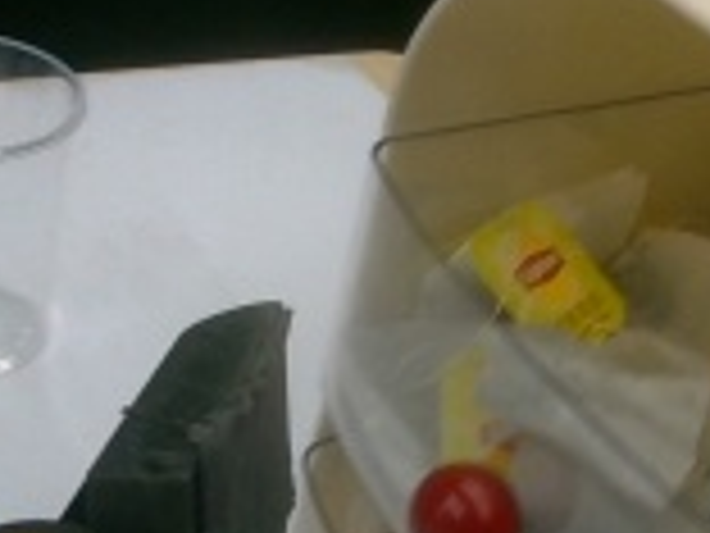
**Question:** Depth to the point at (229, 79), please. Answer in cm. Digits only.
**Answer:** 53.1

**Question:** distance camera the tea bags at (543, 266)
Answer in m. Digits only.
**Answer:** 0.188

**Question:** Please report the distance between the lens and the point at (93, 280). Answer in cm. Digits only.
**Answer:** 38.5

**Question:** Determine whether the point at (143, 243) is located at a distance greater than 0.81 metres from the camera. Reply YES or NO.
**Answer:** NO

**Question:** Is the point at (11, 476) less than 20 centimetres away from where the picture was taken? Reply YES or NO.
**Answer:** NO

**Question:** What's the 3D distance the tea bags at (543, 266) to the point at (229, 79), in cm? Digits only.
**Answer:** 37.0

